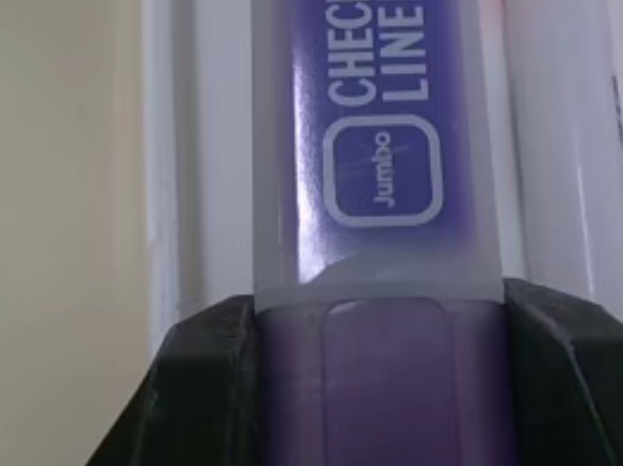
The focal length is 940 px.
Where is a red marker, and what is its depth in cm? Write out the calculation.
Pixel: (576, 150)
Edge pixels: (515, 139), (619, 127)
Apparent size = √((619 - 515)² + (139 - 127)²) = 105 px
Actual size ≈ 1.4 cm
Distance from the camera = focal length · actual size / apparent size = 940 · 1.4 / 105 = 12.5 cm
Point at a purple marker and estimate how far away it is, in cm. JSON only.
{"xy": [384, 98], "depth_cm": 9.3}
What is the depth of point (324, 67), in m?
0.09
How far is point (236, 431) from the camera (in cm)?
7.3
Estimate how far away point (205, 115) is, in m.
0.14
